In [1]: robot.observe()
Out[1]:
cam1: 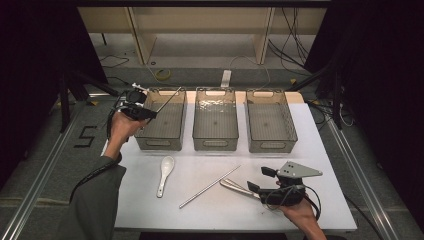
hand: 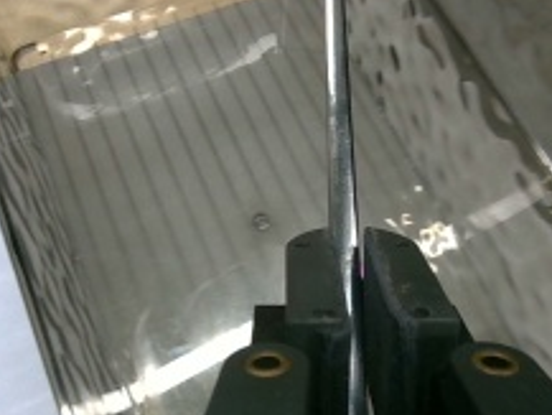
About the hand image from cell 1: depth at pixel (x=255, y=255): 227 millimetres.
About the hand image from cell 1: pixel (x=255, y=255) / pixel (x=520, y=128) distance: 127 millimetres.
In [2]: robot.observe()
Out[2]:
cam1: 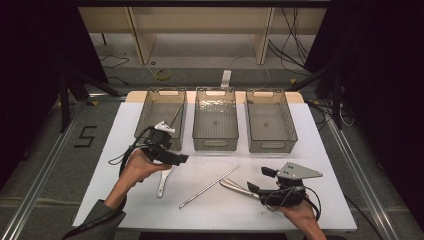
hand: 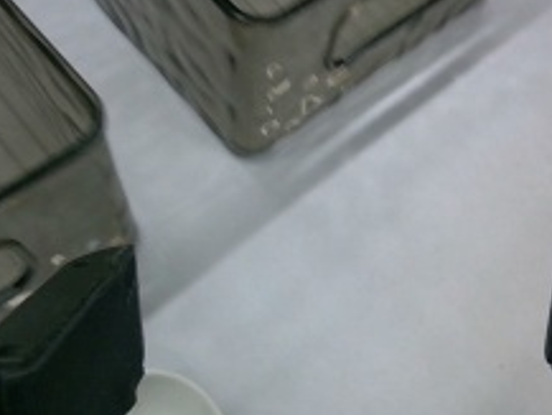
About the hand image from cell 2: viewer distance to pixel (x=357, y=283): 200 millimetres.
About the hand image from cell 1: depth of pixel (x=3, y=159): 179 millimetres.
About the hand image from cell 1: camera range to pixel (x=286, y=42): 271 millimetres.
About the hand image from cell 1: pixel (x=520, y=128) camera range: 236 millimetres.
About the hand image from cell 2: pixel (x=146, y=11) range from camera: 197 millimetres.
